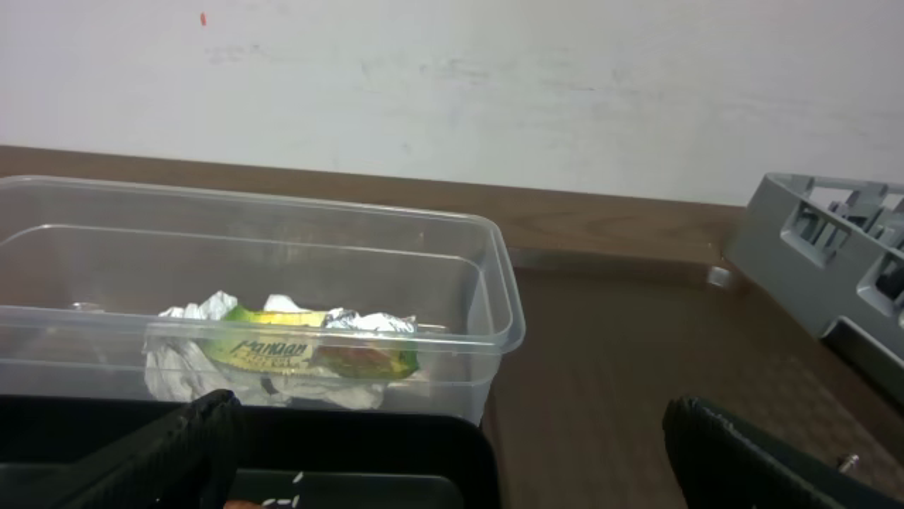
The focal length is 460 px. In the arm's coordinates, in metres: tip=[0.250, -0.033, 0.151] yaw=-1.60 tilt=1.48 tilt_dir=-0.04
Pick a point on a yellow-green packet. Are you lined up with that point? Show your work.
Yellow-green packet: at (283, 352)
Going straight down, the gripper lands: below the picture
Offset right in the picture ≈ -0.071 m
Offset up in the picture ≈ 0.100 m
Picture right, in the arm's axes = (cos(yaw), sin(yaw)) = (cos(-1.60), sin(-1.60)) = (-0.029, -1.000)
Picture up, in the arm's axes = (-sin(yaw), cos(yaw)) = (1.000, -0.029)
Move = offset right × picture right + offset up × picture up = -0.071 × (-0.029, -1.000) + 0.100 × (1.000, -0.029) = (0.102, 0.068) m
New position = tip + move = (0.250, -0.033) + (0.102, 0.068) = (0.352, 0.035) m
Length of the move = √(0.102² + 0.068²) = 0.123 m
Lined up (within 0.02 m)? 0.123 ≥ 0.02, so no
